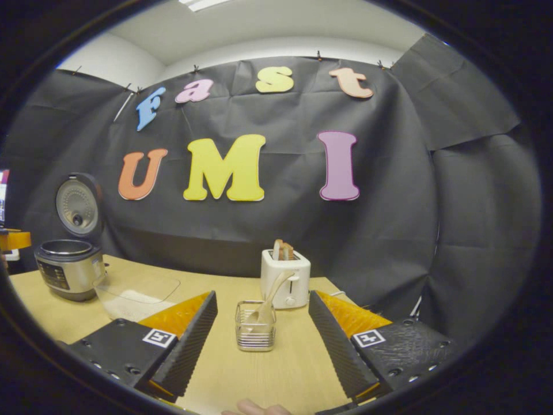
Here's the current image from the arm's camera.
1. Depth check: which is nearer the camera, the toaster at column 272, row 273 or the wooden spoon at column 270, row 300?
the wooden spoon
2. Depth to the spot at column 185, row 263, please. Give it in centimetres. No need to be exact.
approximately 73cm
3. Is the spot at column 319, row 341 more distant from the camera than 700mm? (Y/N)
N
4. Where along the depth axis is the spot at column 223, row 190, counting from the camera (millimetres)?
approximately 719mm
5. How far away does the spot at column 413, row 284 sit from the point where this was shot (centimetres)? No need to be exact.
approximately 54cm
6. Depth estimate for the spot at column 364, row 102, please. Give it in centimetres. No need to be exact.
approximately 67cm
